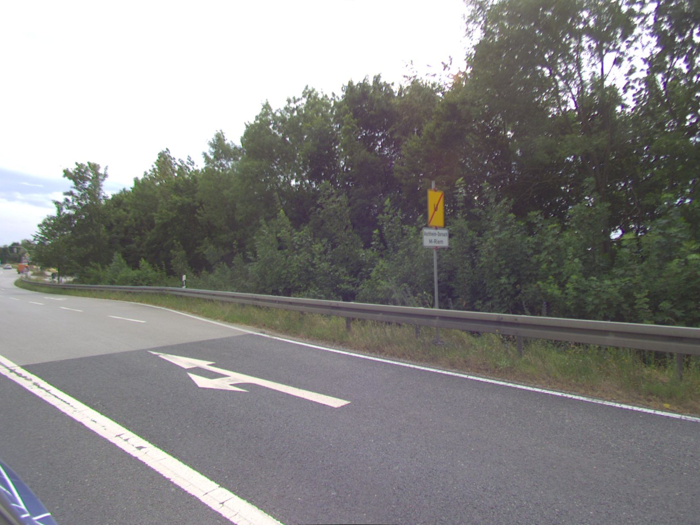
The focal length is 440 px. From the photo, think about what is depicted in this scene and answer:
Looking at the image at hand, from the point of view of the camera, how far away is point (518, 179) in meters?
16.6

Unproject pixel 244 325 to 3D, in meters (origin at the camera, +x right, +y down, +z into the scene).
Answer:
(-2.81, 1.63, 11.66)

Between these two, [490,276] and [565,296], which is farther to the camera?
[490,276]

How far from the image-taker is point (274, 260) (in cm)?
1623

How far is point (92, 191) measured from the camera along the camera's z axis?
36.5m

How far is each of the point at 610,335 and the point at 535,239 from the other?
3468mm

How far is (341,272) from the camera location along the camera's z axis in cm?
1328

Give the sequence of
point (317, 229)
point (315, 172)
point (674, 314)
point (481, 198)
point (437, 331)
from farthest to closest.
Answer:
point (315, 172), point (317, 229), point (481, 198), point (437, 331), point (674, 314)

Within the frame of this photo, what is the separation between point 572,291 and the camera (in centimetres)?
768

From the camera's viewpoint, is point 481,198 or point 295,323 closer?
point 295,323

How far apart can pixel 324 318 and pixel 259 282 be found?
5700mm

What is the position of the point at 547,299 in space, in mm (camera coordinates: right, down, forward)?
(3663, 674, 8063)

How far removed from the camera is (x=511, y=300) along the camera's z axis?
8.84 metres

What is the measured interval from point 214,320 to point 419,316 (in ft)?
25.2

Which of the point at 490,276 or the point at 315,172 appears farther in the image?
the point at 315,172

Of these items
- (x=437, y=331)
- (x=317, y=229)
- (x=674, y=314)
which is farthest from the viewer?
(x=317, y=229)

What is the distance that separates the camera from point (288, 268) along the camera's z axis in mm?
14788

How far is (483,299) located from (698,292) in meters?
3.84

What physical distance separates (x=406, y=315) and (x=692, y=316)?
14.6ft

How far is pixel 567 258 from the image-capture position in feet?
28.3

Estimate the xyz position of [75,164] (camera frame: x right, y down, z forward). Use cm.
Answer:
(-2325, -807, 3703)

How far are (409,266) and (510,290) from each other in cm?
280

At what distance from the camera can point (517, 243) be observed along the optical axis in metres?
8.89
